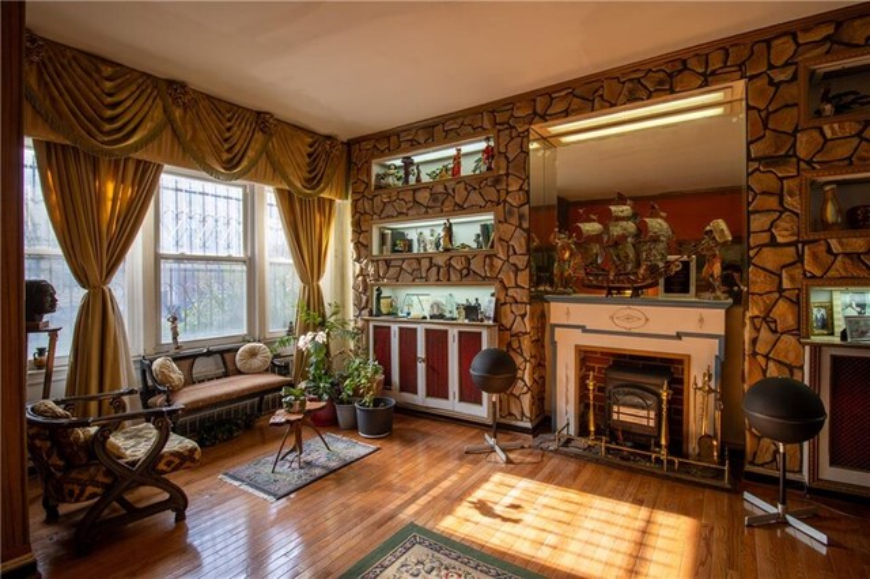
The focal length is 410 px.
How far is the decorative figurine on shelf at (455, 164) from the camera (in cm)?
421.7
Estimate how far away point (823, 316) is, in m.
2.791
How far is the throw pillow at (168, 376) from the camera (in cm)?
336.3
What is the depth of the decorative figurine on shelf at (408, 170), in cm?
457.8
